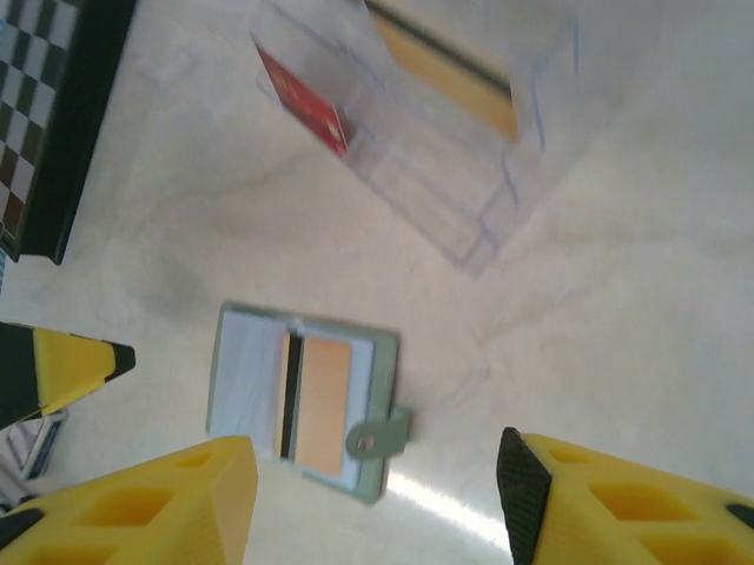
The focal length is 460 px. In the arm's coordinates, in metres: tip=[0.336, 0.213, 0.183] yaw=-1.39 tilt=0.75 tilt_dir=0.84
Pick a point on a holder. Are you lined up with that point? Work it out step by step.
Holder: at (301, 394)
Where the gripper would land if lowered vertically: (540, 382)
Offset right in the picture ≈ -0.152 m
Offset up in the picture ≈ -0.014 m
Picture right, in the arm's axes = (cos(yaw), sin(yaw)) = (cos(-1.39), sin(-1.39)) = (0.180, -0.984)
Picture up, in the arm's axes = (-sin(yaw), cos(yaw)) = (0.984, 0.180)
Move = offset right * picture right + offset up * picture up = -0.152 * (0.180, -0.984) + (-0.014) * (0.984, 0.180) = (-0.041, 0.147) m
Target = tip + move = (0.336, 0.213) + (-0.041, 0.147) = (0.295, 0.360) m
Distance to move = sqrt((-0.041)^2 + 0.147^2) = 0.153 m
Lined up (within 0.02 m)? 0.153 >= 0.02, so no
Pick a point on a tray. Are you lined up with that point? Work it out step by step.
Tray: at (471, 200)
Where the gripper would land if lowered vertically: (540, 382)
Offset right in the picture ≈ -0.032 m
Offset up in the picture ≈ 0.100 m
Picture right, in the arm's axes = (cos(yaw), sin(yaw)) = (cos(-1.39), sin(-1.39)) = (0.180, -0.984)
Picture up, in the arm's axes = (-sin(yaw), cos(yaw)) = (0.984, 0.180)
Move = offset right * picture right + offset up * picture up = -0.032 * (0.180, -0.984) + 0.100 * (0.984, 0.180) = (0.093, 0.049) m
Target = tip + move = (0.336, 0.213) + (0.093, 0.049) = (0.429, 0.262) m
Distance to move = sqrt(0.093^2 + 0.049^2) = 0.105 m
Lined up (within 0.02 m)? 0.105 >= 0.02, so no
